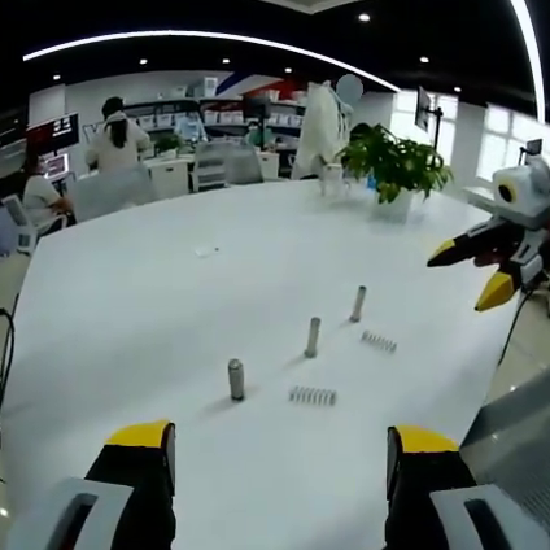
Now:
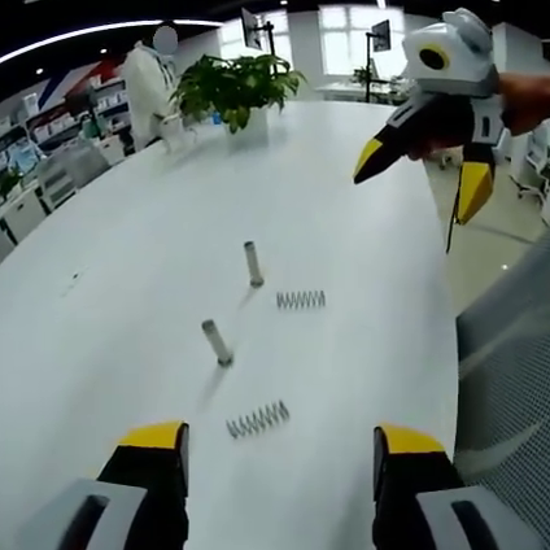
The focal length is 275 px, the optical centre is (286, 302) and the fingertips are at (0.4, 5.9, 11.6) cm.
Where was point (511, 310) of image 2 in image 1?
[522, 411]
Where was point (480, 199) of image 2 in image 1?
[497, 298]
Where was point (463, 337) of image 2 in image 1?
[479, 423]
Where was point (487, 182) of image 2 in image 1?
[507, 288]
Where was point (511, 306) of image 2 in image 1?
[523, 408]
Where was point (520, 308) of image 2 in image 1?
[530, 411]
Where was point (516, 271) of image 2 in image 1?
[535, 381]
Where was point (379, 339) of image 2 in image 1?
[419, 390]
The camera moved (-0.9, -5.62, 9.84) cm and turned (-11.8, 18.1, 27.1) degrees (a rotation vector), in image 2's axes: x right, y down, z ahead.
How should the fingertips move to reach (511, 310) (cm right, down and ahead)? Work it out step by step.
In image 1: (522, 411)
Lens distortion: too large to triangulate
Estimated depth ~ 19.8 cm
Right of the camera ~ 21.6 cm
Down from the camera ~ 0.8 cm
From the fingertips = (right, down, depth) - fingertips = (21.6, 0.8, 19.8) - (0.4, 5.9, 11.6) = (21.2, -5.1, 8.2) cm
Is that point where the fingertips would close? no
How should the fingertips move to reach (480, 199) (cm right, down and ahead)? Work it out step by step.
In image 1: (497, 298)
Lens distortion: too large to triangulate
Estimated depth ~ 14.4 cm
Right of the camera ~ 13.3 cm
Down from the camera ~ -7.1 cm
From the fingertips = (right, down, depth) - fingertips = (13.3, -7.1, 14.4) - (0.4, 5.9, 11.6) = (12.9, -13.0, 2.8) cm
Is that point where the fingertips would close? no
